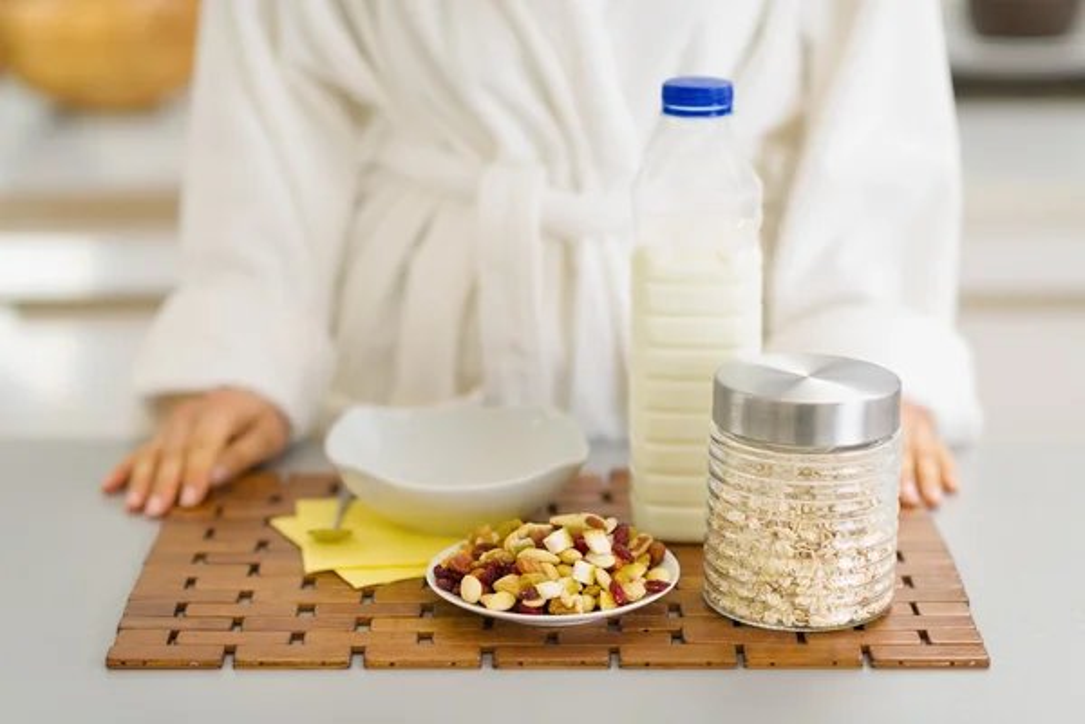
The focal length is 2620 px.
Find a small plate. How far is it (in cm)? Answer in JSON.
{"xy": [545, 616], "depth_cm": 132.6}
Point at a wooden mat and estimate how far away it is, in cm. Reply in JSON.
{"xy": [409, 627], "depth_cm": 135.7}
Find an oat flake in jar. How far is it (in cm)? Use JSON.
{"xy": [801, 493], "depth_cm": 130.4}
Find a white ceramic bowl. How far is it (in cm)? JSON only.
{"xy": [456, 462], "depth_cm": 154.3}
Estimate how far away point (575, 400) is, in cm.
166.4
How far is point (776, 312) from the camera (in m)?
1.636
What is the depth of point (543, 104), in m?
1.617
